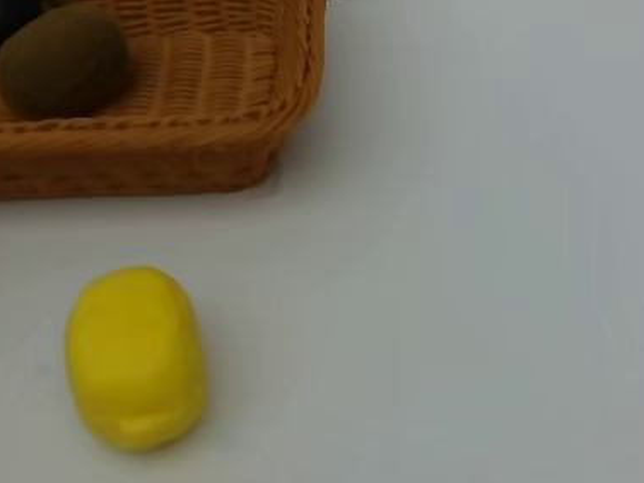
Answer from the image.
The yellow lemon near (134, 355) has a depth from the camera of 0.411m.
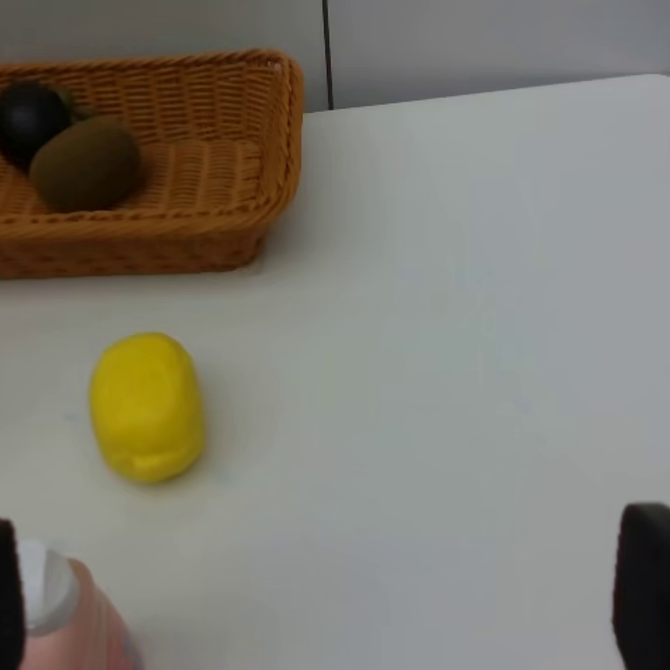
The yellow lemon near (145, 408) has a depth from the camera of 0.409m.
